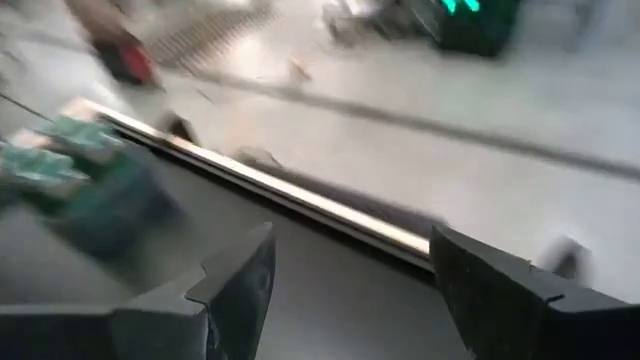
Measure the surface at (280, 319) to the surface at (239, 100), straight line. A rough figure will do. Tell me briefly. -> ~82 in
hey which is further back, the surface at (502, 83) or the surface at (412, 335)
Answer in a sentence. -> The farther one is the surface at (502, 83).
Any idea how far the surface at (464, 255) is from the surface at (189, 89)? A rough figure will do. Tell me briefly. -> Approximately 103 in.
